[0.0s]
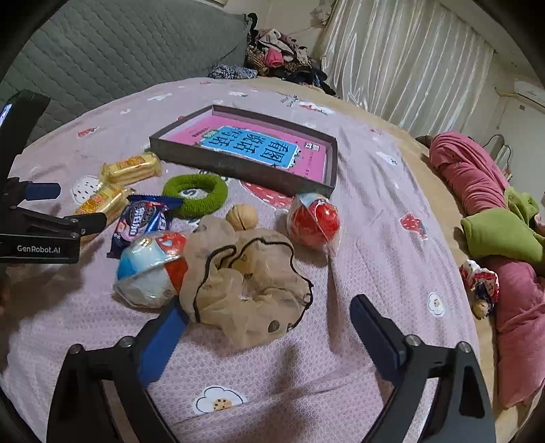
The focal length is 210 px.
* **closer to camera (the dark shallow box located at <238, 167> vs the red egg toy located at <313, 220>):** the red egg toy
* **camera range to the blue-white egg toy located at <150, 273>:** 11.0 centimeters
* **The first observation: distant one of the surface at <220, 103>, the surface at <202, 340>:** the surface at <220, 103>
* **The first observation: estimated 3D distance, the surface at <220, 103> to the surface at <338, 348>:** 61.1 centimeters
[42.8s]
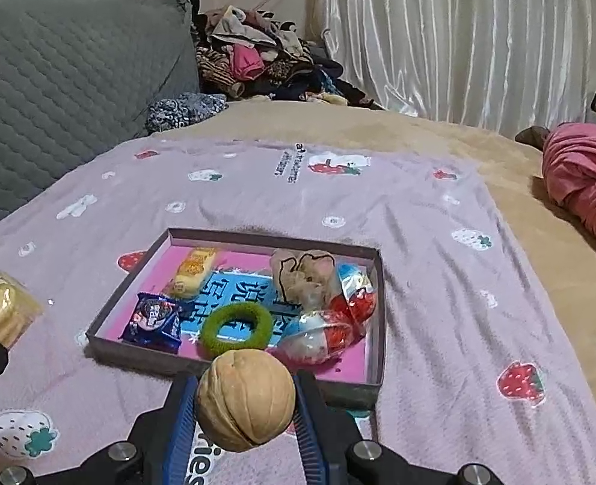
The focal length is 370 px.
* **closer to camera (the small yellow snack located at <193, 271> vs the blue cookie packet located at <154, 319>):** the blue cookie packet
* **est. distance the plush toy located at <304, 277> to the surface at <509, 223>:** 49.7 centimeters
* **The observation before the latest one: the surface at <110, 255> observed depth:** 15.5 centimeters
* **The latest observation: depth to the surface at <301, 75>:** 183.4 centimeters
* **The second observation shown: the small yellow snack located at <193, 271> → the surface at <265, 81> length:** 158.9 centimeters
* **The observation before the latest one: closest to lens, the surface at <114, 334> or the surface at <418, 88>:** the surface at <114, 334>
